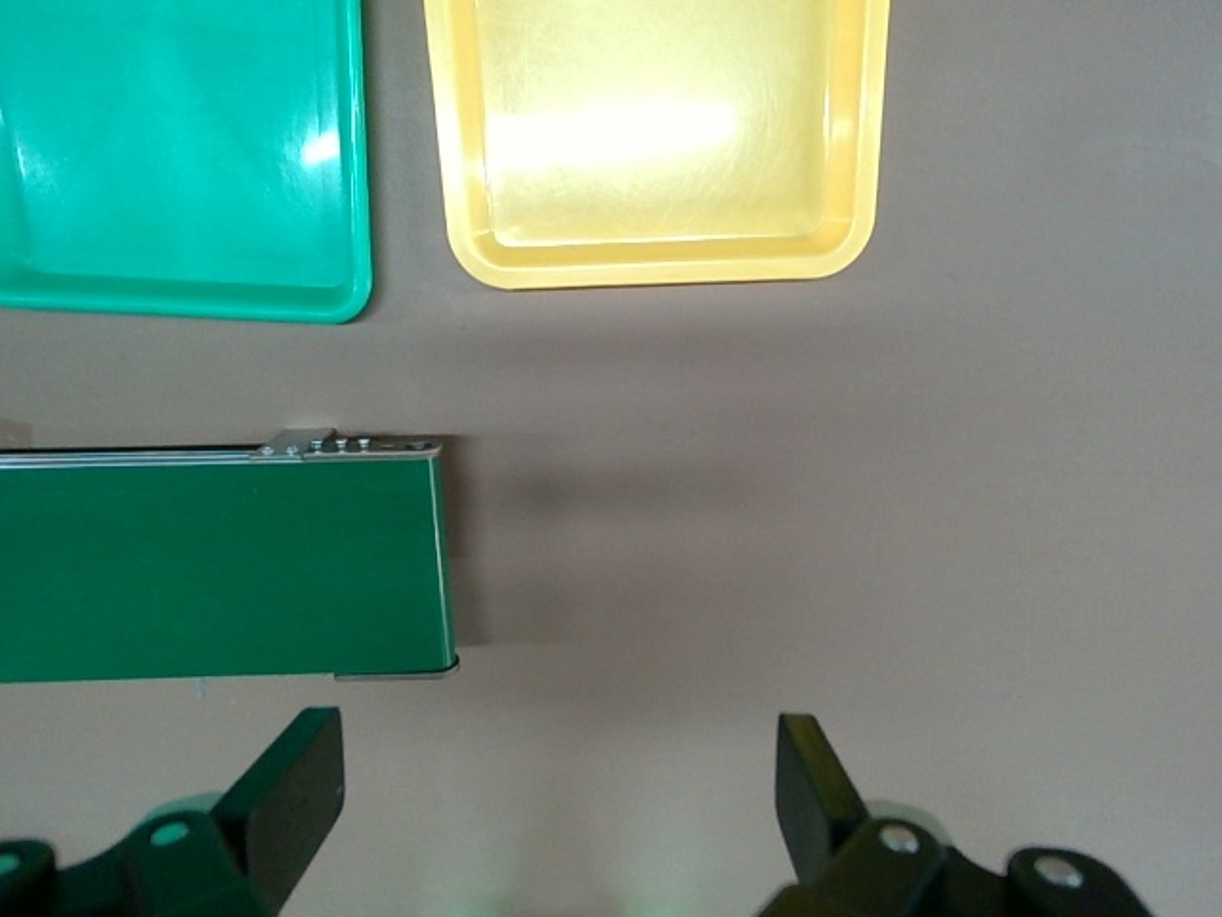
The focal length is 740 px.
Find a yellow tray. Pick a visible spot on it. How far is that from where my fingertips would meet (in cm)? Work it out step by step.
Where the fingertips would meet: pixel (567, 730), depth ≈ 16.4 cm
Yellow tray: pixel (634, 142), depth ≈ 46.2 cm
Forward = object depth - fingertip depth = 46.2 - 16.4 = 29.8 cm
Right of the fingertips ≈ 2.3 cm
Down from the fingertips ≈ -26.0 cm
Straight-line distance = sqrt(forward^2 + right^2 + down^2) = sqrt(29.8^2 + 2.3^2 + (-26.0)^2) = 39.6 cm
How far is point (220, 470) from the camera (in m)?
0.45
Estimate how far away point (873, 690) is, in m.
0.59
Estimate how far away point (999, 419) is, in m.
0.53
